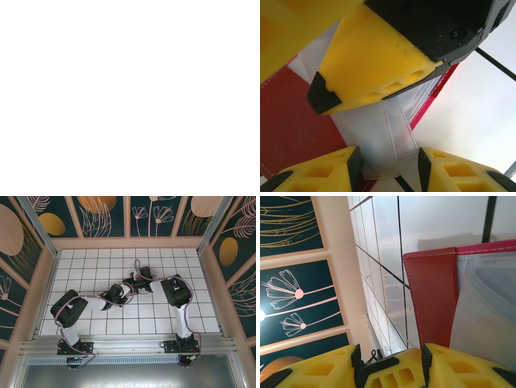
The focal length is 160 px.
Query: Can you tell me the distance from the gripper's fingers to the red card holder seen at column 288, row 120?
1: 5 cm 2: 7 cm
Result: 2
